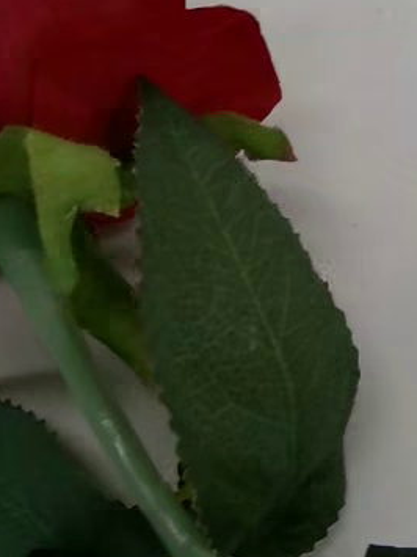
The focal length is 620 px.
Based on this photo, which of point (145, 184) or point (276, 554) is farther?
point (276, 554)

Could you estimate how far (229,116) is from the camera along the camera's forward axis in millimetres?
101

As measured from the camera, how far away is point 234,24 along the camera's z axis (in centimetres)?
9.5

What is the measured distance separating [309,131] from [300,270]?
0.186ft

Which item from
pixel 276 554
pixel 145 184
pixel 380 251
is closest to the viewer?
pixel 145 184

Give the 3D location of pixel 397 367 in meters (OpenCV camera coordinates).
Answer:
(0.038, 0.018, 0.123)

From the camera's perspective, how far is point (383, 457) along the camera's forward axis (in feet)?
0.388

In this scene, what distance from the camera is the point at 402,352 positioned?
0.124m

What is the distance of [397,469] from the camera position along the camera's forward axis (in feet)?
0.386

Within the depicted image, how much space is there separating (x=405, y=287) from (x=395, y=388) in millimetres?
21

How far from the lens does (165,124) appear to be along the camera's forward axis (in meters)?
0.087

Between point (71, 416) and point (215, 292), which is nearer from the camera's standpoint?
point (215, 292)

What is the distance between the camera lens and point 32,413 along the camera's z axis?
0.116 m

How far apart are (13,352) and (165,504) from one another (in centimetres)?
4.8

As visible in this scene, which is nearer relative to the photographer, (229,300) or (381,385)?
(229,300)

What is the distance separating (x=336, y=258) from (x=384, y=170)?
2.4 centimetres

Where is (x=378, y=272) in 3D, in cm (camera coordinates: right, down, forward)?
(3.6, -0.1, 12.9)

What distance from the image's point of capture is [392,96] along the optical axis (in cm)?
14.1

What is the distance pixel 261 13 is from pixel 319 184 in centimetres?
4.7

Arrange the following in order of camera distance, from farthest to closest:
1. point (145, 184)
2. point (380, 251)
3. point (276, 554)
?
point (380, 251), point (276, 554), point (145, 184)

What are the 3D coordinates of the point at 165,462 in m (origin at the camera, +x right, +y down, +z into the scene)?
(-0.008, 0.035, 0.117)

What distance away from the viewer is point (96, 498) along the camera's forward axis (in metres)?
0.110
